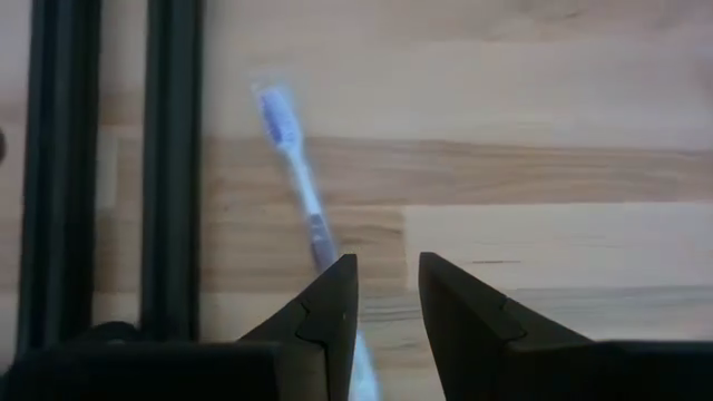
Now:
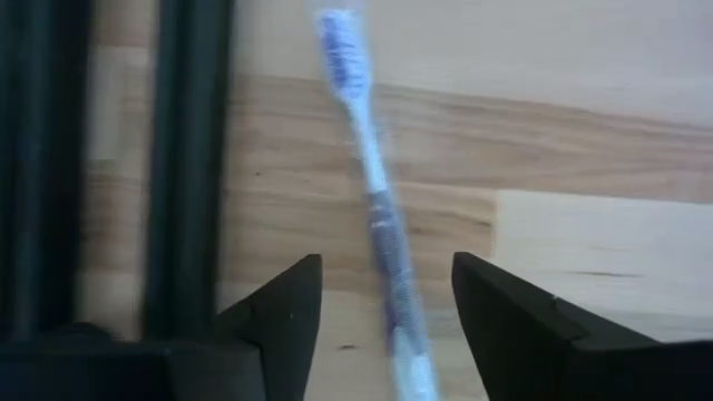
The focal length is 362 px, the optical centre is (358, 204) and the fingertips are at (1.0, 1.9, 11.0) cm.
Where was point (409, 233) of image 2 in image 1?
[339, 243]
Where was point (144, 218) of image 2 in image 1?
[140, 249]
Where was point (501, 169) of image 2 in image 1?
[405, 191]
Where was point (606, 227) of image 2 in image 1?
[489, 227]
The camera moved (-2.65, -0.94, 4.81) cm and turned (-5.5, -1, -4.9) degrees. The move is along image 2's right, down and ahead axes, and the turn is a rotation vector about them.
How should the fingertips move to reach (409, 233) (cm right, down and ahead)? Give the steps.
Match in image 1: (339, 243)
Lens distortion: small
Corrected for the turn = (339, 243) rotated by (5.5, 1, 4.9) degrees = (344, 207)
Shift in x = 344 - 409 = -65 px
Pixels from centre = 344 - 358 = -14 px
Depth = (focal length · move right - pixels from centre · move ahead) / shift = (362 · (-2.65) - (-14) · 4.81) / (-65) = (-959.3 - (-67.34)) / (-65) = -891.96 / (-65) = 13.7 cm
Right of the camera = (x - centre x) · depth / focal length = (409 - 358) · 13.7 / 362 = 1.9 cm
Down from the camera = (y - centre y) · depth / focal length = (233 - 204) · 13.7 / 362 = 1.1 cm
From the fingertips = (right, down, depth) - fingertips = (1.9, 1.1, 13.7) - (1.0, 1.9, 11.0) = (0.9, -0.8, 2.7) cm
Between the fingers? no
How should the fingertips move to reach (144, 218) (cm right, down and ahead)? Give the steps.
Match in image 1: (140, 249)
Lens distortion: small
Corrected for the turn = (140, 249) rotated by (5.5, 1, 4.9) degrees = (148, 196)
Shift in y = 196 - 218 = -22 px
Pixels from centre = 196 - 204 = -8 px
Depth = (focal length · move down - pixels from centre · move ahead) / shift = (362 · (-0.94) - (-8) · 4.81) / (-22) = (-340.28 - (-38.48)) / (-22) = -301.8 / (-22) = 13.7 cm
Right of the camera = (x - centre x) · depth / focal length = (144 - 358) · 13.7 / 362 = -8.1 cm
Down from the camera = (y - centre y) · depth / focal length = (218 - 204) · 13.7 / 362 = 0.5 cm
From the fingertips = (right, down, depth) - fingertips = (-8.1, 0.5, 13.7) - (1.0, 1.9, 11.0) = (-9.1, -1.4, 2.7) cm
Between the fingers? no
